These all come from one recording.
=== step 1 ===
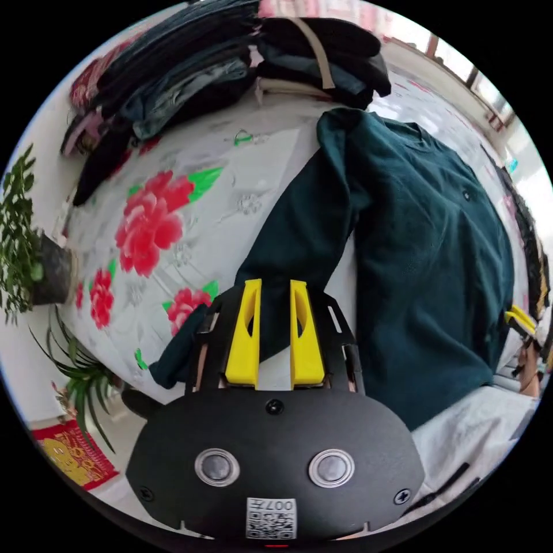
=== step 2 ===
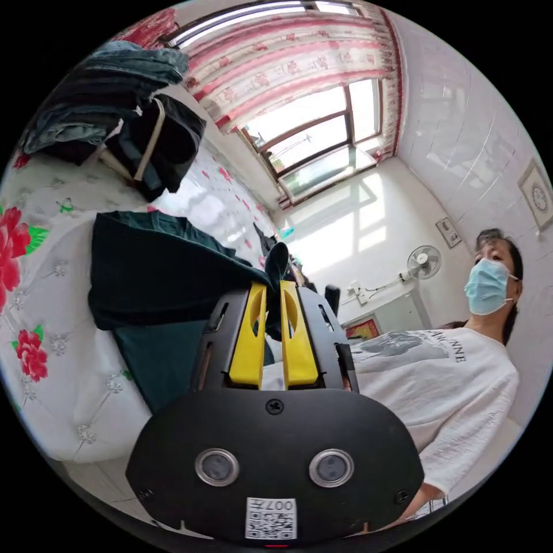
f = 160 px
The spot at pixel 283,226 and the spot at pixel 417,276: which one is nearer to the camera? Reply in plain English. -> The nearer to the camera, of the spot at pixel 283,226 and the spot at pixel 417,276, is the spot at pixel 417,276.
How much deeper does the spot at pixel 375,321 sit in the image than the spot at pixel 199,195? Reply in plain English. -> Along the optical axis, the spot at pixel 375,321 is offset behind the spot at pixel 199,195 by 144.9 cm.
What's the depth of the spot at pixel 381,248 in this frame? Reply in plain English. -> The spot at pixel 381,248 has a depth from the camera of 246.5 cm.
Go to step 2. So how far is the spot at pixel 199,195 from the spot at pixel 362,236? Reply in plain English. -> The spot at pixel 362,236 lies at a distance from the spot at pixel 199,195 of about 263.6 cm.
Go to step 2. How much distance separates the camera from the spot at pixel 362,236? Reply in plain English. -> Seen from the camera, the spot at pixel 362,236 lies at a depth of 260.0 cm.
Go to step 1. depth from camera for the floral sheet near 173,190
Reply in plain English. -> Relative to the camera, the floral sheet near 173,190 sits at a depth of 27.4 cm.
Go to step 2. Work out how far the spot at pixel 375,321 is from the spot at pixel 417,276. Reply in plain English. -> The spot at pixel 375,321 and the spot at pixel 417,276 are 107.1 cm apart.
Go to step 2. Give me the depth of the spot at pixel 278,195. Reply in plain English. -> The camera sees the spot at pixel 278,195 at a depth of 295.3 cm.
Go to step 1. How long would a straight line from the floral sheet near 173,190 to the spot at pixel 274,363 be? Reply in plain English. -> A straight line from the floral sheet near 173,190 to the spot at pixel 274,363 would be 39.3 cm long.
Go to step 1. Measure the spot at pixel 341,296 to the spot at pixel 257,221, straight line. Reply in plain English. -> The segment joining the spot at pixel 341,296 and the spot at pixel 257,221 has a length of 17.6 cm.
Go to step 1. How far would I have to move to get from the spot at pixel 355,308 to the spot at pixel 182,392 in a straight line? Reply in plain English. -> In the real scene, the spot at pixel 355,308 and the spot at pixel 182,392 are separated by 34.3 cm, point to point.
